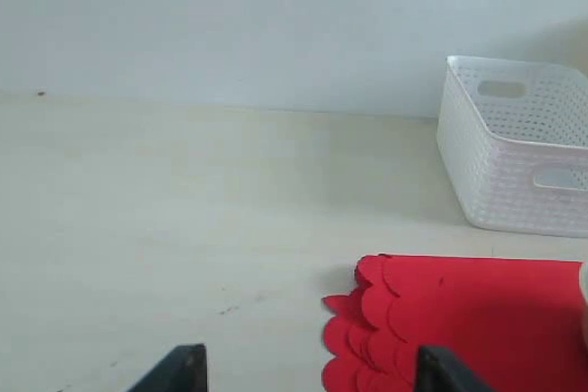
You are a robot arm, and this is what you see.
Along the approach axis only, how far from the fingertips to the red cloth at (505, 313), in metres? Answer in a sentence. Looking down the gripper's axis, the fingertips are behind the red cloth at (505, 313) by 0.245 metres.
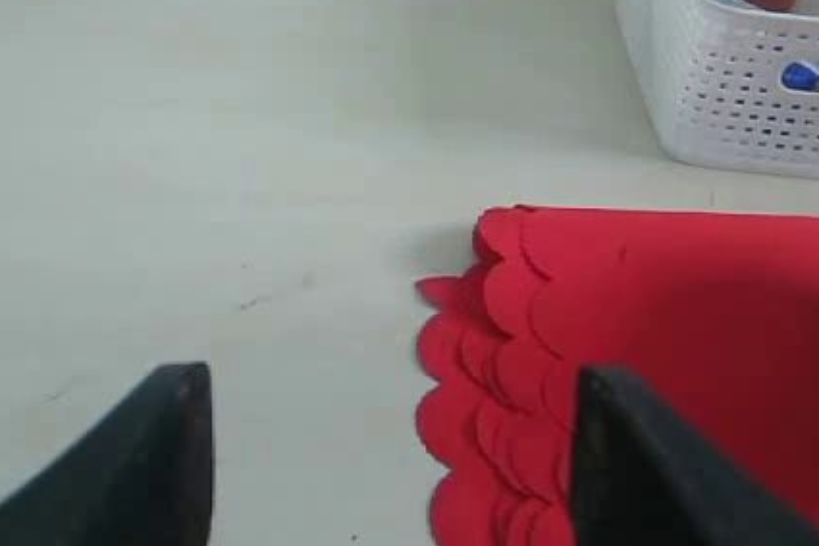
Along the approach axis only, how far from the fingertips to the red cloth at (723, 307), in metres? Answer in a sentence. Looking down the gripper's axis, the fingertips are behind the red cloth at (723, 307) by 0.245 metres.
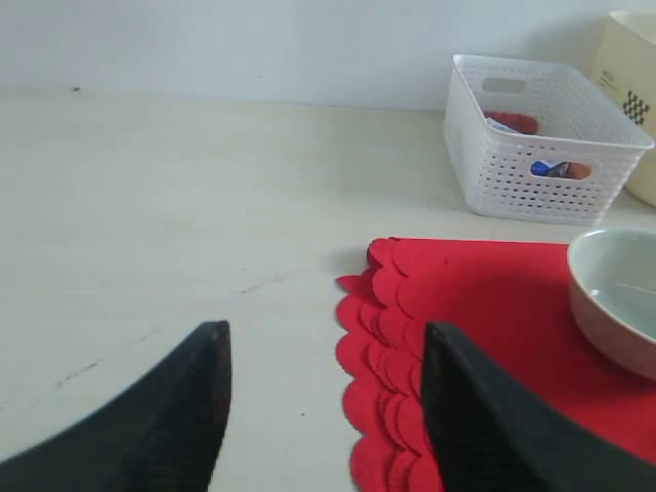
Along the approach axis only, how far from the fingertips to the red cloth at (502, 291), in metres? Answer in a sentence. Looking down the gripper's axis, the fingertips are behind the red cloth at (502, 291) by 0.245 metres.
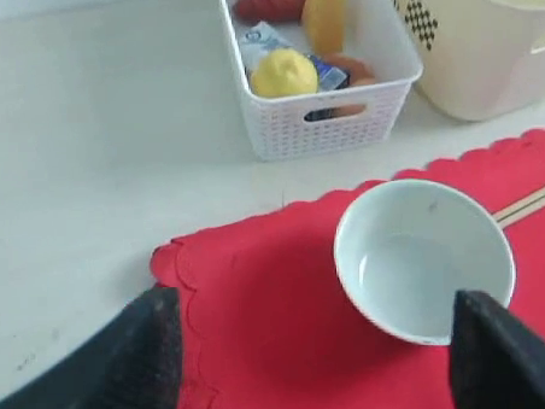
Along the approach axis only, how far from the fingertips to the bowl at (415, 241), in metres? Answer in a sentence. Looking down the gripper's axis, the fingertips are behind the bowl at (415, 241) by 0.319 metres.
